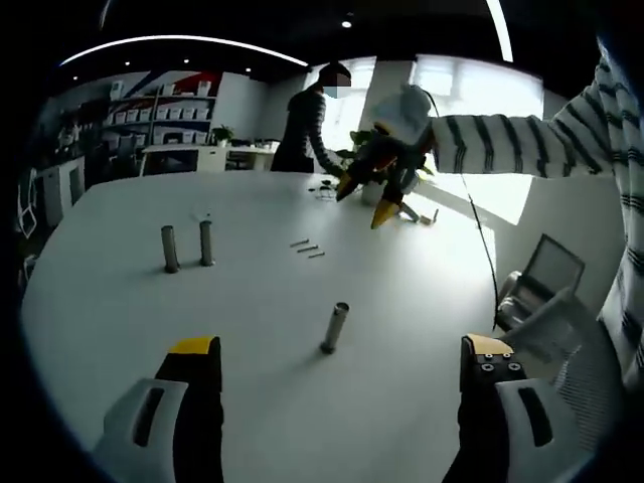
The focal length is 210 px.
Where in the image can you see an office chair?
(543, 272)

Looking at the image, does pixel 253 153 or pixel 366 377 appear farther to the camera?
pixel 253 153

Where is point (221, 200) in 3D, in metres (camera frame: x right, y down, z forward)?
(-0.326, -0.128, 0.533)

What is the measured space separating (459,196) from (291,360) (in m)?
2.45

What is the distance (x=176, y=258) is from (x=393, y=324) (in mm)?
321

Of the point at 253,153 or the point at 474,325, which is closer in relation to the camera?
the point at 474,325

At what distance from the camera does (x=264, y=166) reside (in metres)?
3.25

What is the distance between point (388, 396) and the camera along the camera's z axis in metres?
0.17

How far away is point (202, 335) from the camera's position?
0.18 m

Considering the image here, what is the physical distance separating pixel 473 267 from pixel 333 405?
58.4 cm

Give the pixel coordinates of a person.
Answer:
(307, 131)

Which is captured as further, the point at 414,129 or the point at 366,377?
the point at 414,129

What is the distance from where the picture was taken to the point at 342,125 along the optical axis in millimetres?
3086

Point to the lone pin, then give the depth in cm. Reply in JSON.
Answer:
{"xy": [333, 327], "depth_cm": 19.2}

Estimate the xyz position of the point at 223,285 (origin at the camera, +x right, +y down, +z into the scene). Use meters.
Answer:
(-0.151, 0.053, 0.254)

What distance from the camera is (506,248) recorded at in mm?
1746

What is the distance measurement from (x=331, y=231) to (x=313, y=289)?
235mm

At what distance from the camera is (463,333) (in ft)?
0.90

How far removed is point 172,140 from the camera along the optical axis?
3.30 metres

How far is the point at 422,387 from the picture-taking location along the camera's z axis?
0.595 feet
